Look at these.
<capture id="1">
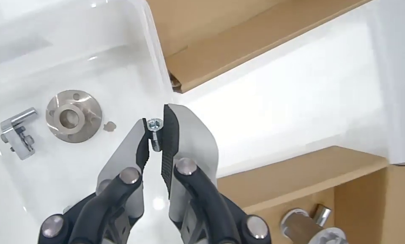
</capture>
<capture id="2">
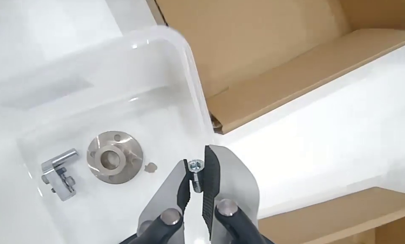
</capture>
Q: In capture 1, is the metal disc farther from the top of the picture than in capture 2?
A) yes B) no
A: B
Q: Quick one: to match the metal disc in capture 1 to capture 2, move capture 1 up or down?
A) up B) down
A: B
